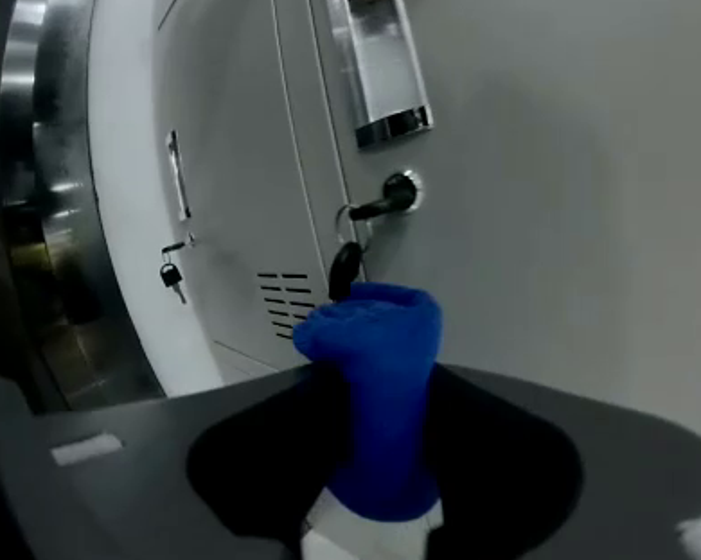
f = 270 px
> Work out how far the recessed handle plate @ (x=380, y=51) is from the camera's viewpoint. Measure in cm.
~10.3cm
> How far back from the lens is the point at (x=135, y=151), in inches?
~12.3in
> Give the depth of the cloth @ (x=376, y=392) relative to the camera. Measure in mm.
~93mm
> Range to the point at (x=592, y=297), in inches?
~3.5in
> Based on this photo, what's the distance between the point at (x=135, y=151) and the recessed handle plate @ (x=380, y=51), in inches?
~15.4in
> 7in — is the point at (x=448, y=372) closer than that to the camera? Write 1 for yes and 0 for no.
1
